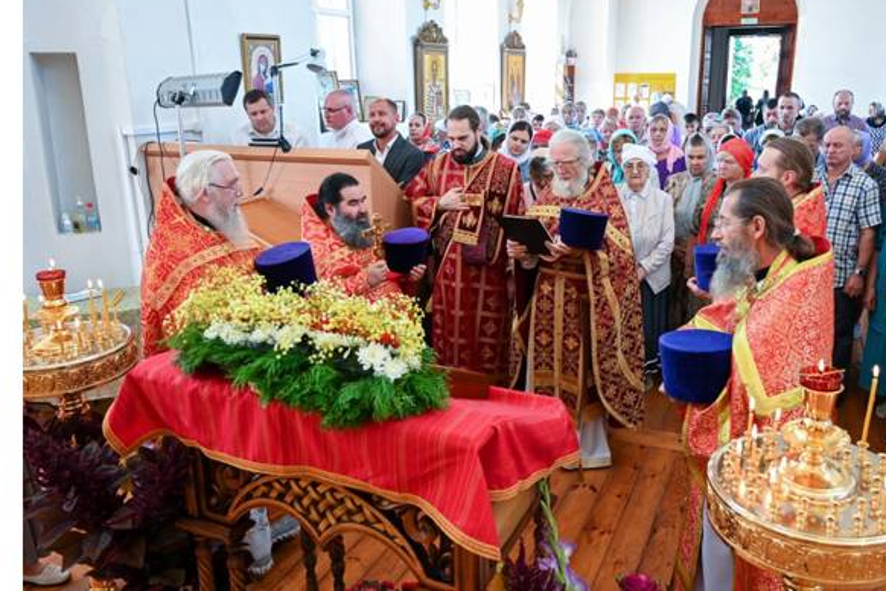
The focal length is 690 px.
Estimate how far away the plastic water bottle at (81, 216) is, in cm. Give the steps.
Endpoints: (79, 195), (81, 233)
Physical size ≈ 30.1 cm
Size in the image = √((81 - 79)² + (233 - 195)²) = 38 px
Depth = focal length × physical size / size in the image = 690 × 30.1 / 38 = 546.6 cm
